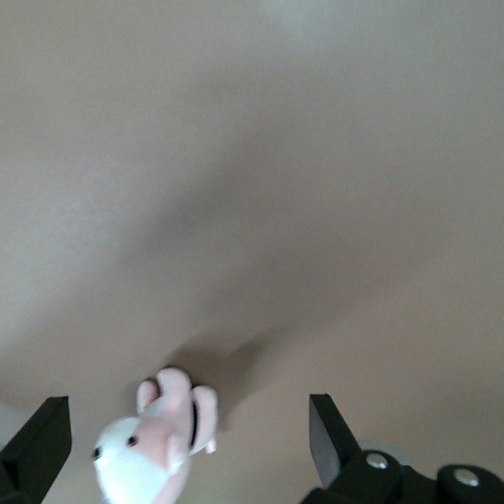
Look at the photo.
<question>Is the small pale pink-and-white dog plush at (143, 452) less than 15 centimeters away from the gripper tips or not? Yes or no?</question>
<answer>No</answer>
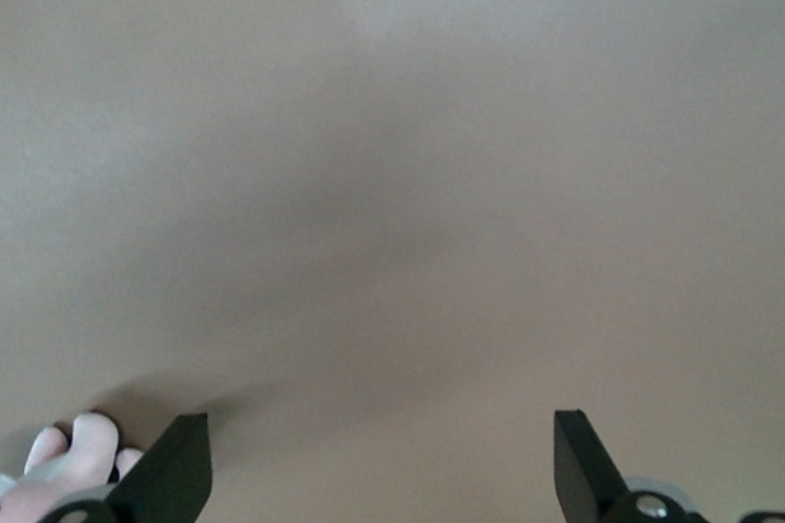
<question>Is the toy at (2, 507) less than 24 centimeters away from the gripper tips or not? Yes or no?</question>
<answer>No</answer>
